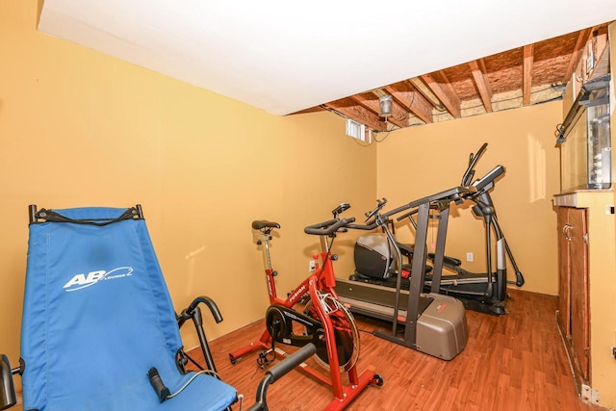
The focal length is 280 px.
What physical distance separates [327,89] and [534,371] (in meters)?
2.68

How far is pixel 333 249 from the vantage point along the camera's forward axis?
13.0 ft

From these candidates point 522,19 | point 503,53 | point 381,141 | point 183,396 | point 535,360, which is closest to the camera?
point 183,396

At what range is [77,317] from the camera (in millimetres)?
1320

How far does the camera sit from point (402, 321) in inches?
99.3

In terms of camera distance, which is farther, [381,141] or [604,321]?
[381,141]

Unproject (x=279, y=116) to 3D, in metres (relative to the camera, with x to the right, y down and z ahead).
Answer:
(-0.32, -0.99, 3.13)

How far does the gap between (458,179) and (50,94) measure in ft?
14.9

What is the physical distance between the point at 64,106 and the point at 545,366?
3.78 meters

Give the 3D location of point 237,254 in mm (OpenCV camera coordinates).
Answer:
(-676, 469, 2686)

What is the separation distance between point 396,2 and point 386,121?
3259mm

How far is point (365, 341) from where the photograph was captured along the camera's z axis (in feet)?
8.33

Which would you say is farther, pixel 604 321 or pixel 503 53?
pixel 503 53

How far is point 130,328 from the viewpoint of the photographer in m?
1.43

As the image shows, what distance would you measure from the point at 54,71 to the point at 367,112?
3.63 m

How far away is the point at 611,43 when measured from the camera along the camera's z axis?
174cm

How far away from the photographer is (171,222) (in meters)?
2.24

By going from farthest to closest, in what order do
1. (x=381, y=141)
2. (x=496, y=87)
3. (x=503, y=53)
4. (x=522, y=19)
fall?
(x=381, y=141) > (x=496, y=87) > (x=503, y=53) > (x=522, y=19)

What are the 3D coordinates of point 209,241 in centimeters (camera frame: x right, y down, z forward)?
(-87, 31, 247)

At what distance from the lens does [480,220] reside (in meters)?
4.02

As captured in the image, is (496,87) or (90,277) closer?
(90,277)

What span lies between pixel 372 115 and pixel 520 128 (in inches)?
78.2

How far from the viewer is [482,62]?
2.78 meters
